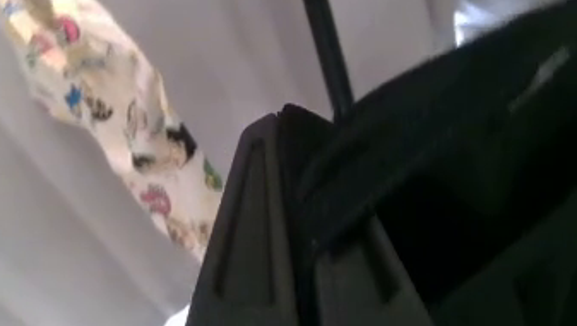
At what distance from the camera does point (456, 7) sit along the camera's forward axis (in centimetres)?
180.9

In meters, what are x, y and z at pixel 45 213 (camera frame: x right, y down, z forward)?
(-0.473, 0.099, 1.040)

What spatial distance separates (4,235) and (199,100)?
46.7 cm

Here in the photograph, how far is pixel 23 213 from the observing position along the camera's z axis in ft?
3.312

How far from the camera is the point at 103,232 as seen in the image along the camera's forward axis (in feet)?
3.754

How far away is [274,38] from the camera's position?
4.021 feet

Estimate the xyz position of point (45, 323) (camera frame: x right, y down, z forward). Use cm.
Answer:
(-51.1, 33.7, 112.6)

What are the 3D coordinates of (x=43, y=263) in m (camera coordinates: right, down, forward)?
(-0.490, 0.201, 1.072)

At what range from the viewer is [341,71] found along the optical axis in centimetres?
84.3

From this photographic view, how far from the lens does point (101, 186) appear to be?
3.612 feet

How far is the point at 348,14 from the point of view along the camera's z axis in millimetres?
1358

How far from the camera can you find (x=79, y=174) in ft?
3.476

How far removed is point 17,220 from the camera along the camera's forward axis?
1007 mm
